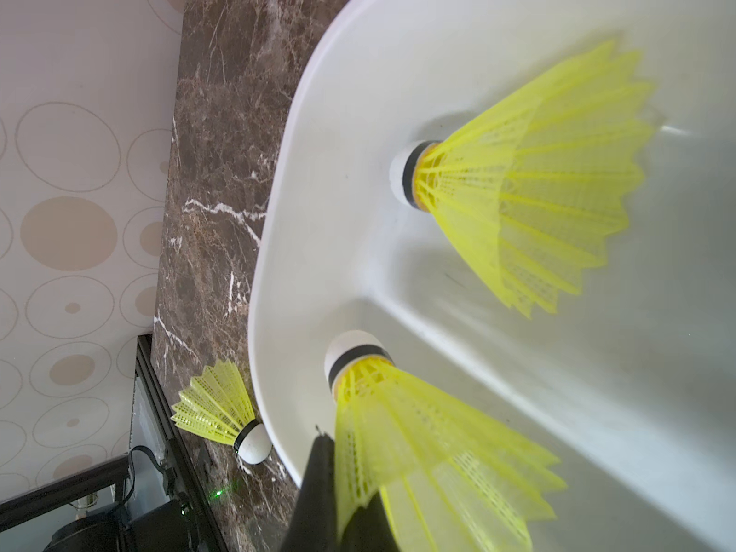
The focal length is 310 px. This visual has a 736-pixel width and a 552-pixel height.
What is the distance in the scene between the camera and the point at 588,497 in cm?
11.6

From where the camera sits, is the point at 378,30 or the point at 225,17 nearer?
the point at 378,30

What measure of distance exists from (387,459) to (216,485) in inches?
13.86

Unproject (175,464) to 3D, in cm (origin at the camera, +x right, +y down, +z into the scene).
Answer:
(-25.5, 23.2, 38.4)

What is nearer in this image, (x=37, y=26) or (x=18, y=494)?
(x=37, y=26)

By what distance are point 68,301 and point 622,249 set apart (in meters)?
0.63

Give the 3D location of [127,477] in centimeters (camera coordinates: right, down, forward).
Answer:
(-50.9, 39.7, 60.5)

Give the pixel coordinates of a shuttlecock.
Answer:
(400, 439)

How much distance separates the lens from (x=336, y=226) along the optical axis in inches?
5.83

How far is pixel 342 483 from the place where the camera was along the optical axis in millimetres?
74

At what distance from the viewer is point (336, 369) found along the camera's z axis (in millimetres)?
113

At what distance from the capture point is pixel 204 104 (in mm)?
314

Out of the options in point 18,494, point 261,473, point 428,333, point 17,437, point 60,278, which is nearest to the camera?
point 428,333

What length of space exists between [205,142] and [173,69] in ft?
0.66

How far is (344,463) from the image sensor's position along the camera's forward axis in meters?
0.08

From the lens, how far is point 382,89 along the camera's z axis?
120 millimetres

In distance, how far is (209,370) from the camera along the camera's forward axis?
0.812 ft

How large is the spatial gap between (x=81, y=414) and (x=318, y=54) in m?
0.71
